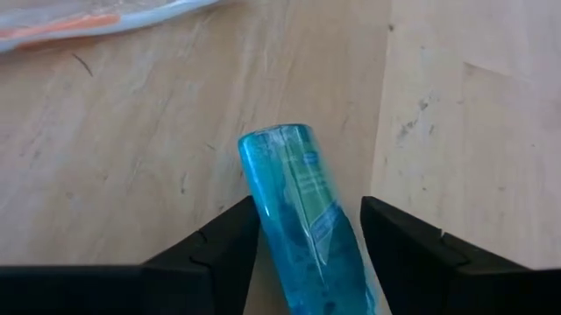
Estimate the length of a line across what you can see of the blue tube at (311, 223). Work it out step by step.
Real size ≈ 2.5 cm
Endpoints: (266, 238), (343, 213)
Apparent size = sqrt((343 - 266)^2 + (238 - 213)^2) = 81 px
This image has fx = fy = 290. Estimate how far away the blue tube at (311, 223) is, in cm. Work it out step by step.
Depth = focal length * real size / apparent size = 290 * 2.5 / 81 = 9.0 cm
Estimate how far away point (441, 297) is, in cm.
6.2
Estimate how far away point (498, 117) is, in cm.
12.8
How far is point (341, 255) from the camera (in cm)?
8.0
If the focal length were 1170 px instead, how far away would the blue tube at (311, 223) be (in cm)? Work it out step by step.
Depth = focal length * real size / apparent size = 1170 * 2.5 / 81 = 36.1 cm
